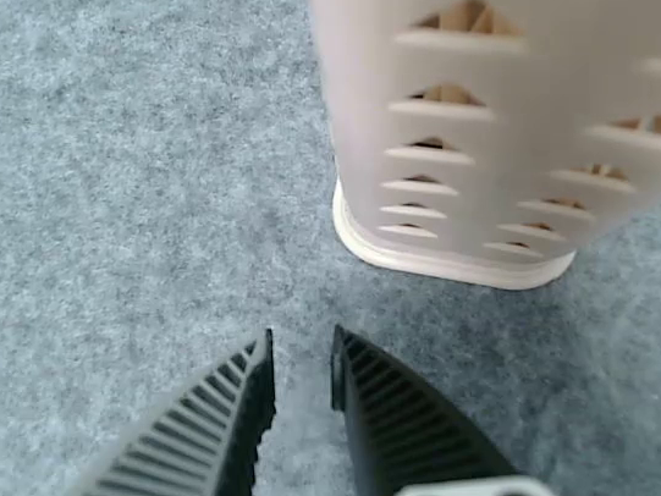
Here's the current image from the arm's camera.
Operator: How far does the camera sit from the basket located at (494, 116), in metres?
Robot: approx. 0.072 meters
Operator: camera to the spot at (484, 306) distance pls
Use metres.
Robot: approx. 0.148 meters
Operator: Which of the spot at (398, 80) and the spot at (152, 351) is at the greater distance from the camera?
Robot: the spot at (152, 351)
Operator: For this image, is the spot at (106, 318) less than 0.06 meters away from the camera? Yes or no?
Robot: no
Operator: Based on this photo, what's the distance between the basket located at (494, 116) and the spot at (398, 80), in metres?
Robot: approx. 0.014 meters
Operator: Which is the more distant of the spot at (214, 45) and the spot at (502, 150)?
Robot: the spot at (214, 45)
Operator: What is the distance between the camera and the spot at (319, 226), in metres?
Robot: approx. 0.152 meters
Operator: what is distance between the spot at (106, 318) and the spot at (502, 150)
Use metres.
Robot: approx. 0.113 meters
